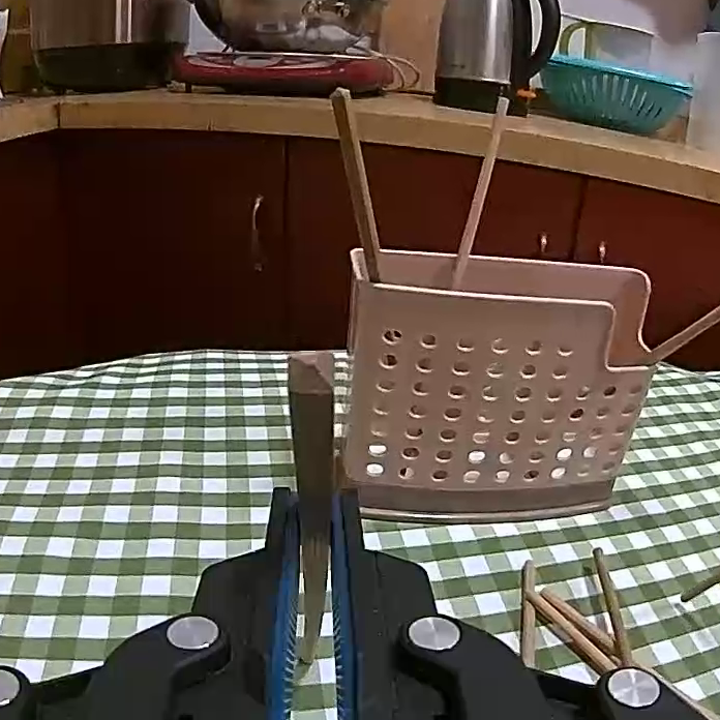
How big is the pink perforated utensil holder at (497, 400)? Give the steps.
Real span: about 15.7 cm
Opposite edges: (492, 518), (504, 259)
Apparent span = sqrt((504 - 492)^2 + (518 - 259)^2) = 259 px
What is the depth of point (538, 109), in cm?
106.3
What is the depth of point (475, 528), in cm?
36.7
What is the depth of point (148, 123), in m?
0.799
